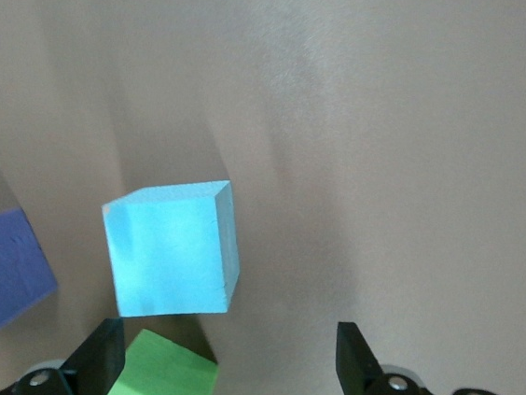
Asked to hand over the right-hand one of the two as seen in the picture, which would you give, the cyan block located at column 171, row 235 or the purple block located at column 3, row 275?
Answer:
the cyan block
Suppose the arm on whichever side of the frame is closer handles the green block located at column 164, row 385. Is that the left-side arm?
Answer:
yes
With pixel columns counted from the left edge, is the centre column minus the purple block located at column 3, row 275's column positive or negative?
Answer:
positive
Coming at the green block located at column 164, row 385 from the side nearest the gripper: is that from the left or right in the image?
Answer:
right
